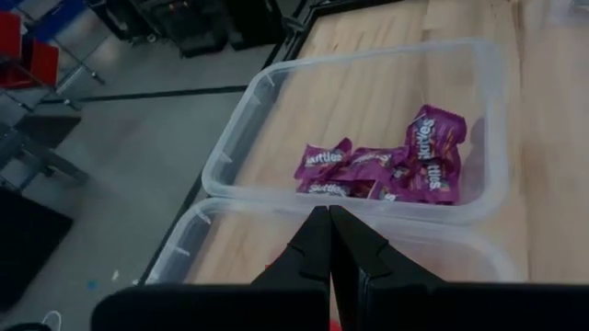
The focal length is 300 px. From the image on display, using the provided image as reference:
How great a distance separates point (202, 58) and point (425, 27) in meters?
2.635

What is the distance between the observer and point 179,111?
2.374 meters

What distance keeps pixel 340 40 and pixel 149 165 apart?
1.872 meters

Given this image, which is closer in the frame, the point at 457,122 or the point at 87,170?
the point at 457,122

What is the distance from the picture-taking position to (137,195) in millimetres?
1955

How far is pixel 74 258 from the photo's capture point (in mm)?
1817

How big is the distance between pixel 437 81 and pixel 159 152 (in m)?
2.081

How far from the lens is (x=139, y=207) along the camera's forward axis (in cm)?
187.9

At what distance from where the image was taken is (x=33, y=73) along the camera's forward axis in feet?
8.998

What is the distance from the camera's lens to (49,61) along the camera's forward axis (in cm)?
284.3

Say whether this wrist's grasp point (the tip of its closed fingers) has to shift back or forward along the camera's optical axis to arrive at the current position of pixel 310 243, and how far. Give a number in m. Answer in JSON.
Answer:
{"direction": "back", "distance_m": 0.035}

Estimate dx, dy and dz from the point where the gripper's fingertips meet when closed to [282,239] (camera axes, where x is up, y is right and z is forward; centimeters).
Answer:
(-7.5, -2.9, 28.1)

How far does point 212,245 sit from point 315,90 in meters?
0.323

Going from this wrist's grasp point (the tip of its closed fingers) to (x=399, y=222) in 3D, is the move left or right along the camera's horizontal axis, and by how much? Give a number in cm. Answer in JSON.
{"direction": "right", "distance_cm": 6.0}

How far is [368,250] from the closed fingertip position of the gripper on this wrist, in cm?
4.0

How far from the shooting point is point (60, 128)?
3.052 meters

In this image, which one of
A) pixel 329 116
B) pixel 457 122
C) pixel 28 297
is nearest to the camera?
pixel 457 122

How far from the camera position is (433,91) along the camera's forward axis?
443 millimetres

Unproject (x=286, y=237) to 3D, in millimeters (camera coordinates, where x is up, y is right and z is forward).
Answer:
(-91, -13, 389)

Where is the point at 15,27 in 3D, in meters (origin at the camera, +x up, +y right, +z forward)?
(1.244, -2.480, 2.611)

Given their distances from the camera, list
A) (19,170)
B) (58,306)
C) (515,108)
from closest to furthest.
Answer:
(515,108) < (58,306) < (19,170)

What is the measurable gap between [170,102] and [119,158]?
0.616 metres

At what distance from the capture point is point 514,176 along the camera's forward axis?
0.327 metres

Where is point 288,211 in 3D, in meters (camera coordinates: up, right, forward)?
(-0.035, -0.006, 0.243)

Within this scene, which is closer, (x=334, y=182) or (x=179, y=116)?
(x=334, y=182)

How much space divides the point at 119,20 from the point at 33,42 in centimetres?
90.4

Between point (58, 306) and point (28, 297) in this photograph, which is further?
point (28, 297)
